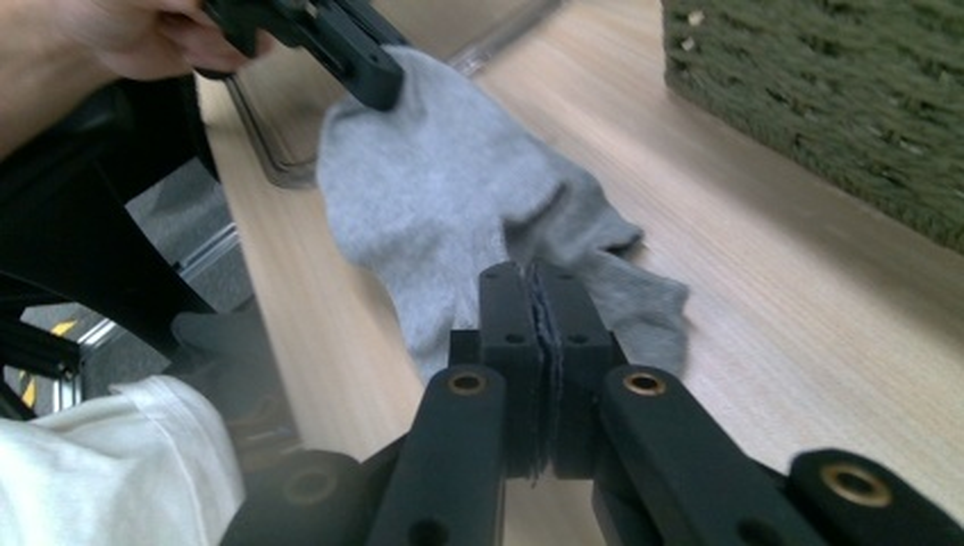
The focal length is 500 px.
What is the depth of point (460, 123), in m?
0.18
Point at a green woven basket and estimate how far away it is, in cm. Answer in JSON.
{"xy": [828, 73], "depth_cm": 13.8}
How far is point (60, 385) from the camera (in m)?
1.25
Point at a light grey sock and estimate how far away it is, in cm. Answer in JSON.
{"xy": [451, 189], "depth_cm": 16.7}
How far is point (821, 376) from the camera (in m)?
0.14
